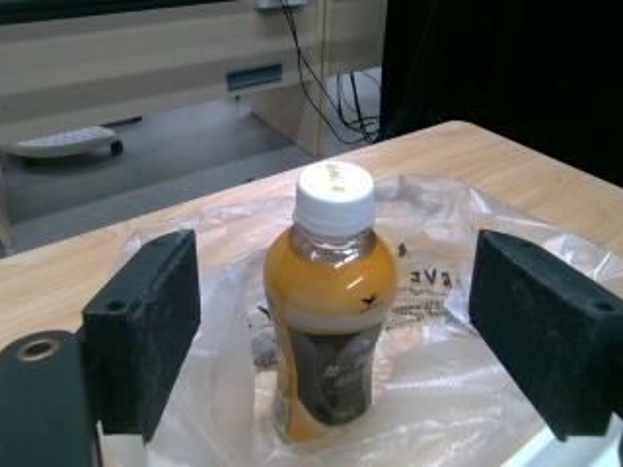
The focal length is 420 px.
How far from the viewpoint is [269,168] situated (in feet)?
5.591

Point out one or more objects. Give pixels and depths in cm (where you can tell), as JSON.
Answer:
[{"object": "orange drink bottle", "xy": [328, 312], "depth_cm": 16.6}, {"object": "clear plastic bag", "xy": [421, 341]}]

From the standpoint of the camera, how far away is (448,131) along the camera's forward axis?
59.6 cm

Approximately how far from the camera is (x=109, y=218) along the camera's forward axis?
4.619 ft

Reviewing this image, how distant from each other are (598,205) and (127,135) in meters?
1.886

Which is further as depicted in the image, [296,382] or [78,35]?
[78,35]

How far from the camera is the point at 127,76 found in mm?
1221

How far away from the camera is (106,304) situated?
0.220 ft

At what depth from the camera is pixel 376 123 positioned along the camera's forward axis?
1.891 metres

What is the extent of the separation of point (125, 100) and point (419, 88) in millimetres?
944

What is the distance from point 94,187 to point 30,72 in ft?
1.789

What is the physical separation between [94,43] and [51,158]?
0.800 m

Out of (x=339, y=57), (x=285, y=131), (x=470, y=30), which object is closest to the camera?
(x=470, y=30)

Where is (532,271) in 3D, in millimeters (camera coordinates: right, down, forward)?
(42, 7, 83)

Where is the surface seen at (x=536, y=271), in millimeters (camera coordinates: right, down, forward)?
(43, 7, 83)

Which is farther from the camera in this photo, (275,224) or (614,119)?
(614,119)

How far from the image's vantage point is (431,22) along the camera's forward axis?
4.237 feet

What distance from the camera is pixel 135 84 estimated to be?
1.243 meters
